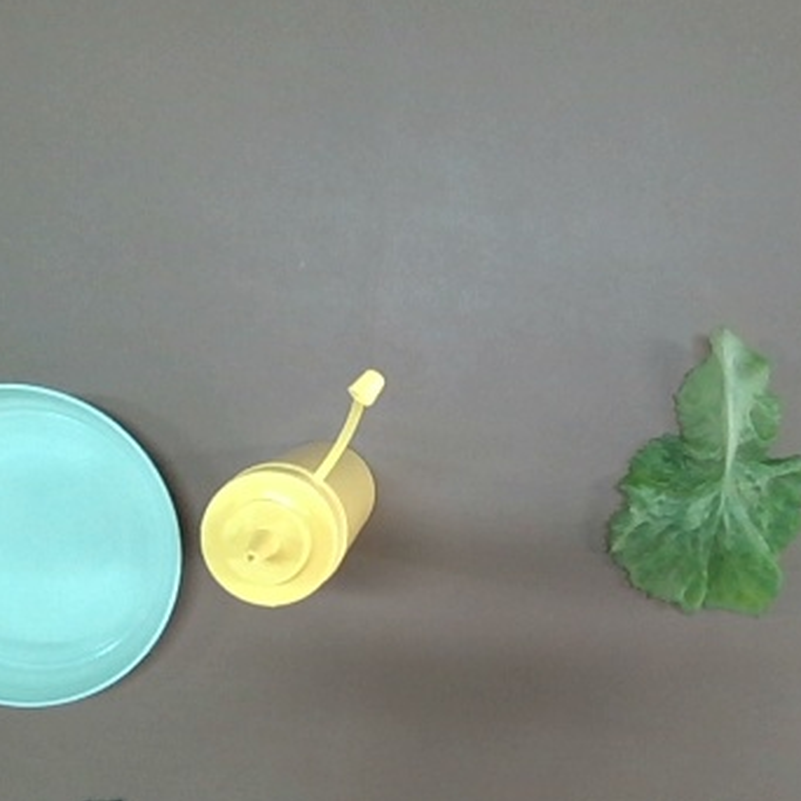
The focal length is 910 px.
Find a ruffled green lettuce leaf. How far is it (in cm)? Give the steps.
Pixel: (715, 485)
Edges: (674, 605), (763, 356)
Size in the image = √((763 - 674)² + (605 - 356)²) = 264 px
True size ≈ 16.0 cm
Distance = focal length · true size / size in the image = 910 · 16.0 / 264 = 55.2 cm
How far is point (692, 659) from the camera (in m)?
0.580
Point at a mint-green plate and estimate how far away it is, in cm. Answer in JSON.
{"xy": [17, 546], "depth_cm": 56.2}
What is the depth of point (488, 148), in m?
0.536
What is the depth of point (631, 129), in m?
0.534
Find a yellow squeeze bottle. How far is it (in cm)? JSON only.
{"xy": [286, 530], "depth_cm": 39.5}
